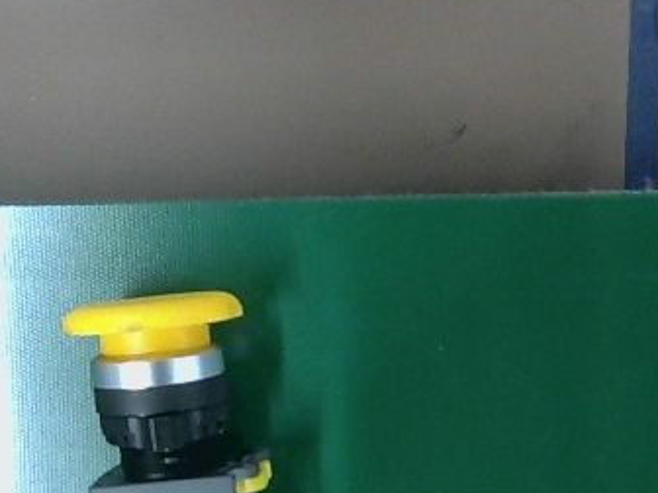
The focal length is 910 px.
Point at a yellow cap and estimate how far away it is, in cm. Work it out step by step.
Position in the image: (140, 327)
Opposite edges: (74, 335), (228, 319)
Size in the image = √((228 − 74)² + (335 − 319)²) = 155 px
Physical size ≈ 3.4 cm
Distance from the camera = focal length × physical size / size in the image = 910 × 3.4 / 155 = 20.0 cm
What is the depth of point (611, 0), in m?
0.28
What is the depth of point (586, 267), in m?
0.21
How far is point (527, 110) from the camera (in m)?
0.28
